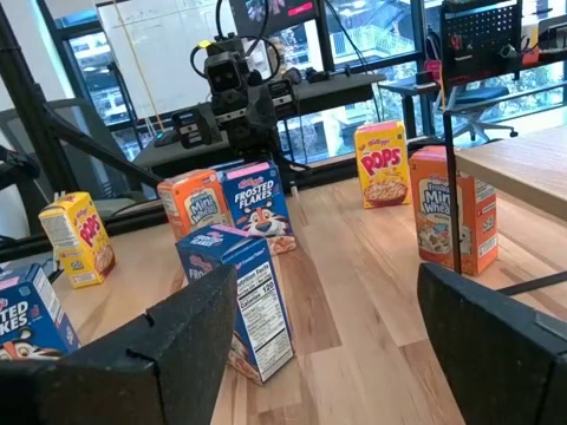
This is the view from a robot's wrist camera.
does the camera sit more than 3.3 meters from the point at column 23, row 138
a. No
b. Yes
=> a
